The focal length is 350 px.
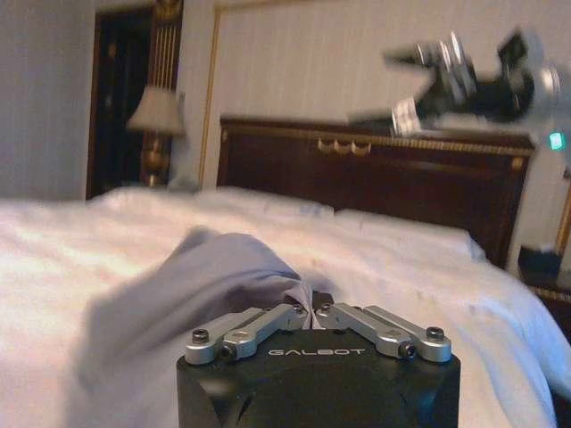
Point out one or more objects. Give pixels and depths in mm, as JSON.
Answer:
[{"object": "black headboard", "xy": [375, 178], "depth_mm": 2054}, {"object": "lamp", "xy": [157, 112], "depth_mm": 2549}]

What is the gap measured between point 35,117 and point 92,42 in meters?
0.932

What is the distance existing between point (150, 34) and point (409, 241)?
302.9 cm

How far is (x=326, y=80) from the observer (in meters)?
2.228

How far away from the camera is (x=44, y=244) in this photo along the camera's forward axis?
87.8cm

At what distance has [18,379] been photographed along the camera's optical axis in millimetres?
398

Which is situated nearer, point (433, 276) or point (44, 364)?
point (44, 364)

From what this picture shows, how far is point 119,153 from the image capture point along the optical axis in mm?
3616

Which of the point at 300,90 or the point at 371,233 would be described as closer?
the point at 371,233

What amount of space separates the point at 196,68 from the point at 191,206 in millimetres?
1683

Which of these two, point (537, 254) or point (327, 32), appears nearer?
point (537, 254)

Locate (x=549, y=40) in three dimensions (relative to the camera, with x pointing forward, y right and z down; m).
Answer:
(1.673, 1.257, -0.855)

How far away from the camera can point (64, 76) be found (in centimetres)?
324.5

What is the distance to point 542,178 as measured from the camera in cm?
170.3

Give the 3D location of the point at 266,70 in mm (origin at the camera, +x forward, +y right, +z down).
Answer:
(2441, -142, -1030)

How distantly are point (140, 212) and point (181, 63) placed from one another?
1.762m

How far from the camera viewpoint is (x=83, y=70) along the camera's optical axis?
11.070 feet

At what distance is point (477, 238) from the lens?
1.814 m
